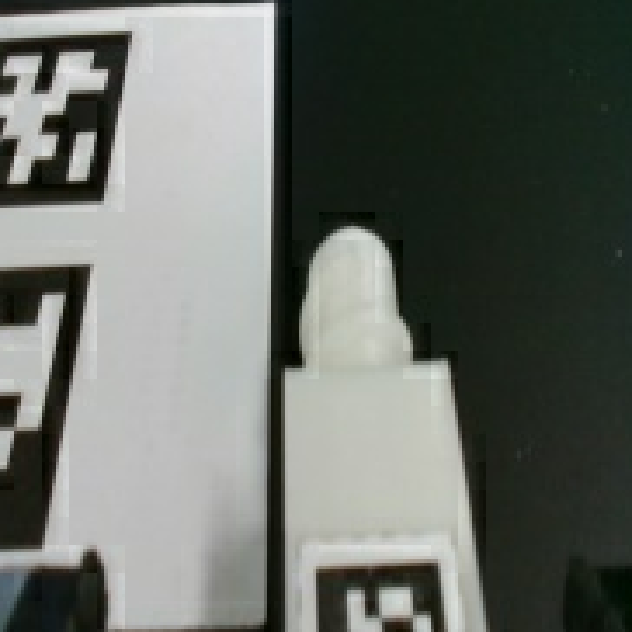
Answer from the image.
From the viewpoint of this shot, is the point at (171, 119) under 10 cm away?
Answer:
no
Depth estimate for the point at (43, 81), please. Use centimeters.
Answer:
18.0 cm
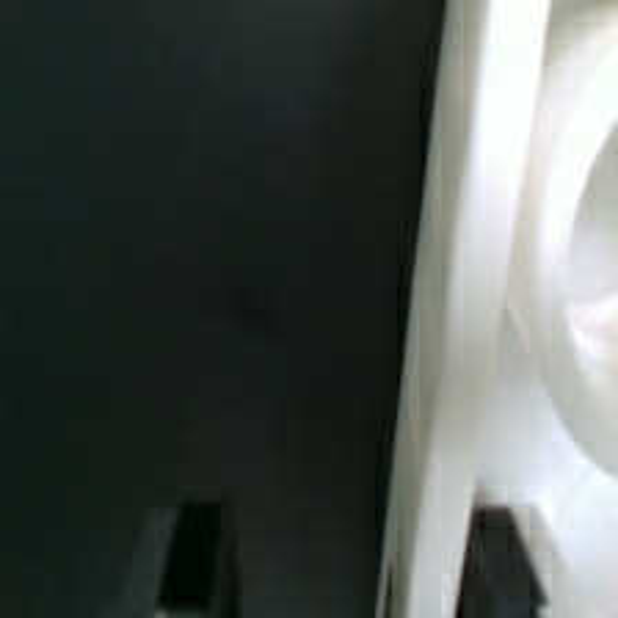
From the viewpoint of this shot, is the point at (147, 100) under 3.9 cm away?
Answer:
no
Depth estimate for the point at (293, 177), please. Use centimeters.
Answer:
8.6 cm
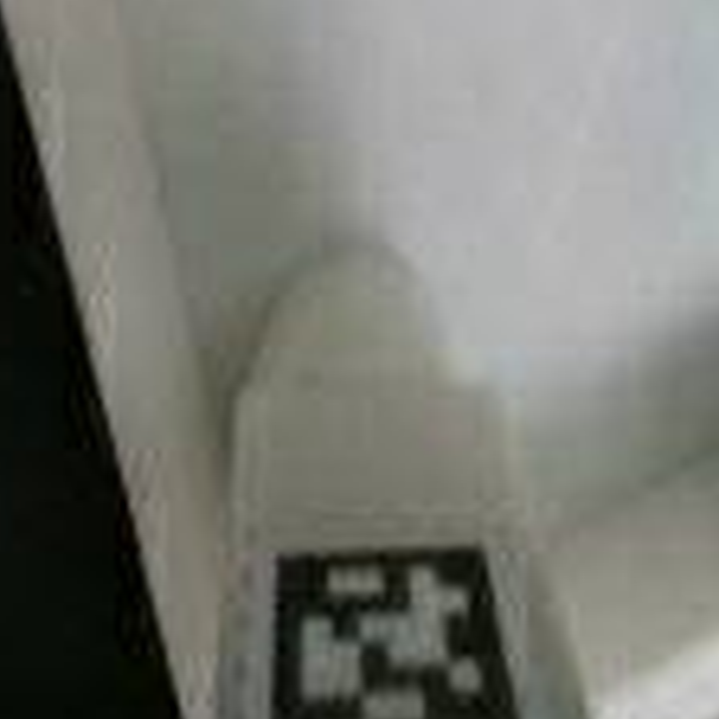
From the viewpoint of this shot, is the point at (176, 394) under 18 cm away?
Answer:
yes
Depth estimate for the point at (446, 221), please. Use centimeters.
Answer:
14.5 cm
